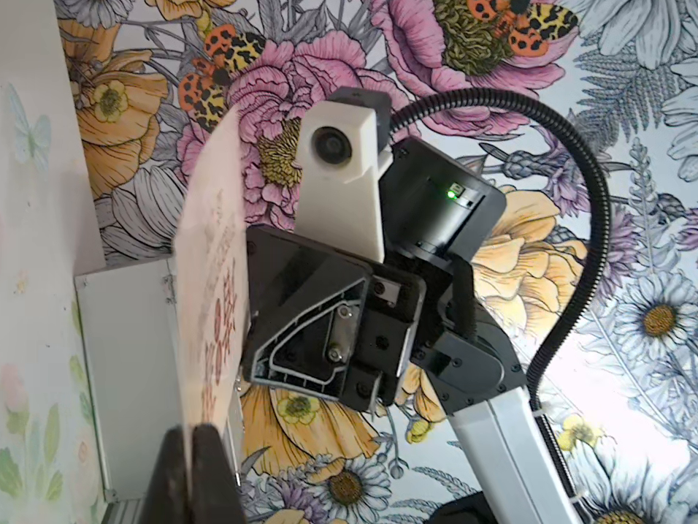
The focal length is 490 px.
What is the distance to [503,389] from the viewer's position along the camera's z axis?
39.7 centimetres

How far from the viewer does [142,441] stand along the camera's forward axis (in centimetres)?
56.6

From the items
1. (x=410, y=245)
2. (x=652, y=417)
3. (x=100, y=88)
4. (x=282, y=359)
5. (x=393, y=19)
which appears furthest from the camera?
(x=652, y=417)

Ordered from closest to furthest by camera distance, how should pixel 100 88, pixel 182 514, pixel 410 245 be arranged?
pixel 182 514, pixel 410 245, pixel 100 88

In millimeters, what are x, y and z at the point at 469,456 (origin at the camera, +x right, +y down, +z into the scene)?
(79, 131, 436)

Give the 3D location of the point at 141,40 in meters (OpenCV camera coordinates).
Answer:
(-0.304, -0.310, 0.654)

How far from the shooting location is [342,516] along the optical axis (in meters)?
0.90

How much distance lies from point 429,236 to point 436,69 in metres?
0.49

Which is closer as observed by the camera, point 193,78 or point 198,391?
point 198,391

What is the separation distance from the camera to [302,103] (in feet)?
2.39

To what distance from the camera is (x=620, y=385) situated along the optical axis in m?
0.92

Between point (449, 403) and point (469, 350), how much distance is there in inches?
2.17

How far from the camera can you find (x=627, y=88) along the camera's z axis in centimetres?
82.6

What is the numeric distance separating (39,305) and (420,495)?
68.2 cm

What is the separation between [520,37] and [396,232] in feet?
1.83

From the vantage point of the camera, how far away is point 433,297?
1.214 ft

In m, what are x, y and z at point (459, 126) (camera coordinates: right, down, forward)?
(0.153, -0.191, 0.786)

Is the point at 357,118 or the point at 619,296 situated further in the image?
the point at 619,296

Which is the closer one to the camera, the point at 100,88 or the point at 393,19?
the point at 100,88

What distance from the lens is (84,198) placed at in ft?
2.00

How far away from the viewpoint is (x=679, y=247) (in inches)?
35.22

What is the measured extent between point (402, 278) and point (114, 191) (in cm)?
57.6
